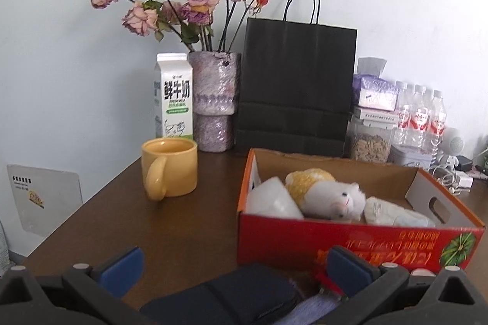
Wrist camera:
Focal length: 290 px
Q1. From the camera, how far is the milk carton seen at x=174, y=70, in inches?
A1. approx. 22.7 in

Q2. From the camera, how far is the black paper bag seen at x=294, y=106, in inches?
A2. approx. 24.8 in

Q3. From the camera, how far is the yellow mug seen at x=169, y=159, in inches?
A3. approx. 17.3 in

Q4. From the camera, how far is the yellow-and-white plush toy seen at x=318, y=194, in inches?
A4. approx. 14.3 in

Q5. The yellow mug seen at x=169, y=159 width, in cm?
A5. approx. 9.0 cm

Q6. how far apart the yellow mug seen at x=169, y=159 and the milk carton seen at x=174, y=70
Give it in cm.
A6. approx. 24.5 cm

